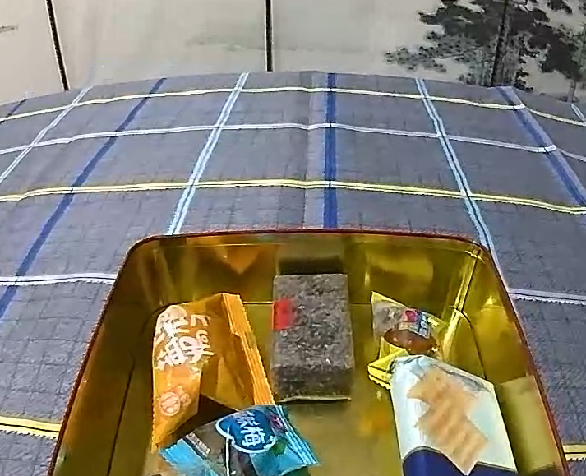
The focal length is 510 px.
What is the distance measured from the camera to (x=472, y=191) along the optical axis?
37.9cm

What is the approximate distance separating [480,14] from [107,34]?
0.81 metres

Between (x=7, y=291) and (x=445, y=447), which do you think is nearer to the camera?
(x=445, y=447)

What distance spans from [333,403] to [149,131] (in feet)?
1.16

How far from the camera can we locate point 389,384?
0.21 m

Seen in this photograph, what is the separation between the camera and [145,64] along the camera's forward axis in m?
1.11

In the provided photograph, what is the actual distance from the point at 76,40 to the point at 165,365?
3.673ft

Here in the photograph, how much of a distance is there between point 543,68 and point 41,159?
104.9cm

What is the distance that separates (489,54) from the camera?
103.1 cm

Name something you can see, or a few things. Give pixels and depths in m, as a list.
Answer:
- cracker box (467, 466): 0.162 m
- orange packet (196, 359): 0.198 m
- dark bar (312, 335): 0.220 m
- gold tin (93, 376): 0.185 m

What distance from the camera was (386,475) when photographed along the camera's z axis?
191 millimetres

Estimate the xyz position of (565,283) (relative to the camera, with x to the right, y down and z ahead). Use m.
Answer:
(0.174, 0.021, 0.292)

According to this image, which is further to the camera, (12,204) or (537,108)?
(537,108)

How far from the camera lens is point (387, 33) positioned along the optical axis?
1.03 m

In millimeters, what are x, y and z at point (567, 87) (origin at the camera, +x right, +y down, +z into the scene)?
(636, -403, 1062)

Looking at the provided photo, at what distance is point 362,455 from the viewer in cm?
19.8

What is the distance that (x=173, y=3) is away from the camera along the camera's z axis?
1.02 metres

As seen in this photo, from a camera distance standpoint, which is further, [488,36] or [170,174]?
[488,36]
